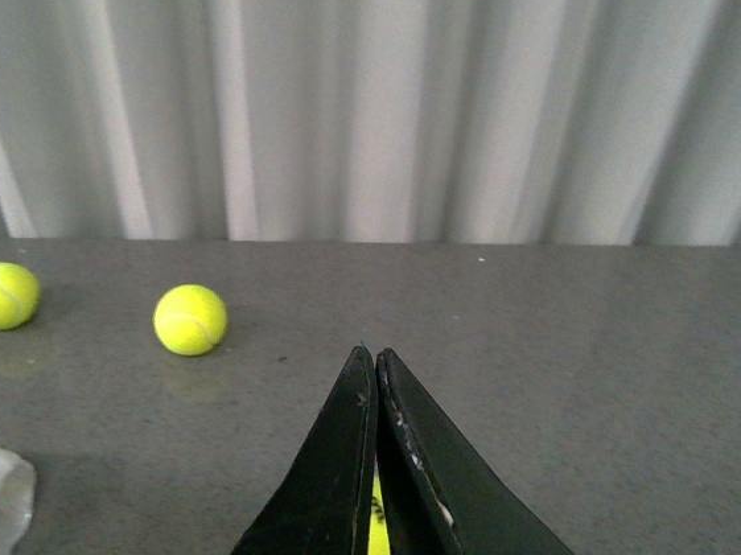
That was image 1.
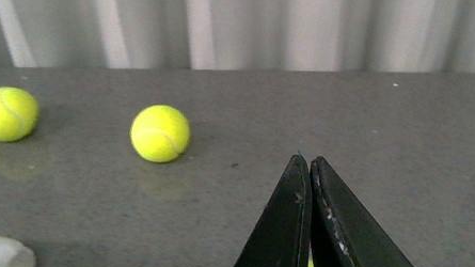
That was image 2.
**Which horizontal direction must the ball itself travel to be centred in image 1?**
right

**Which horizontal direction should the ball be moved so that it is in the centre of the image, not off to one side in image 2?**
right

